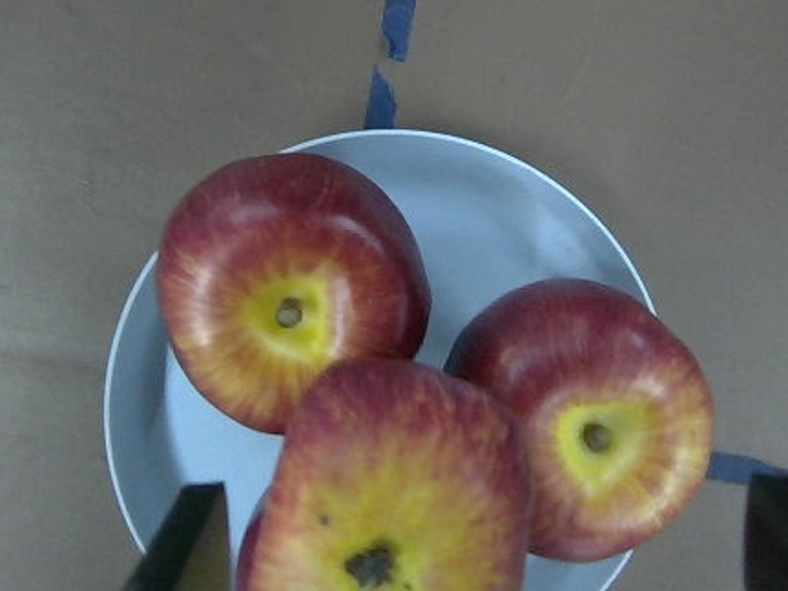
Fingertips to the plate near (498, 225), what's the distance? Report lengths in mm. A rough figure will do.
133
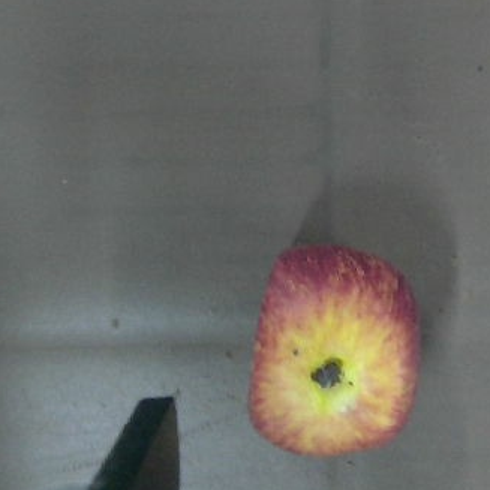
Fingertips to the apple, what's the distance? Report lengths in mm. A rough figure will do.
57
